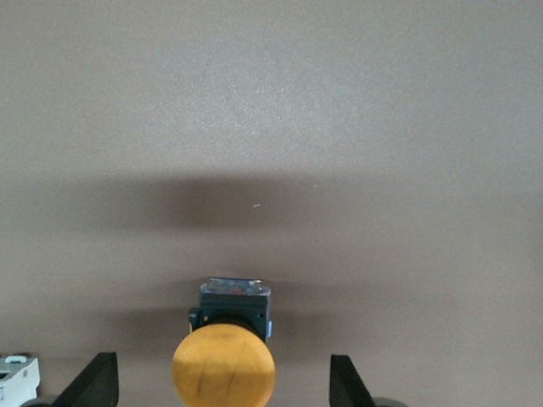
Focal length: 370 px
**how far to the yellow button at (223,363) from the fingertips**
33 millimetres.

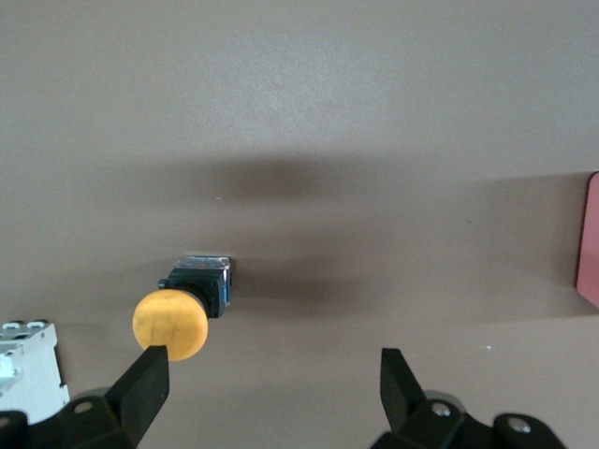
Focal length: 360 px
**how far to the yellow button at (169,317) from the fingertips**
60 millimetres.

